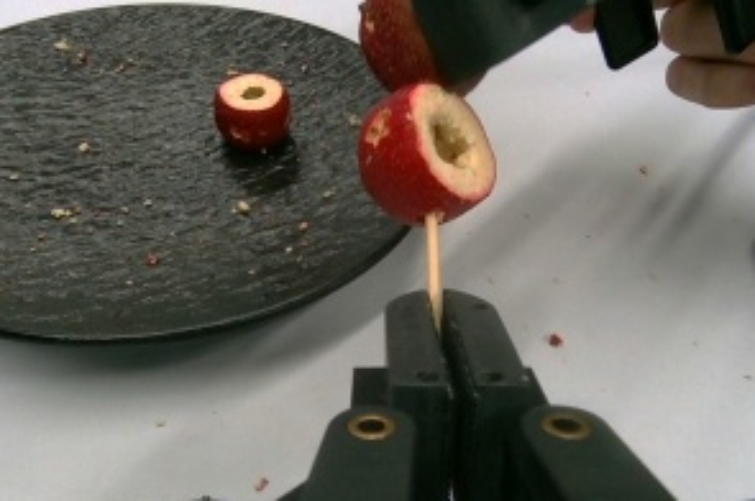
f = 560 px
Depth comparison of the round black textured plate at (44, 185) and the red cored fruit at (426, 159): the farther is the round black textured plate.
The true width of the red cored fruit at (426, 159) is 0.02 meters.
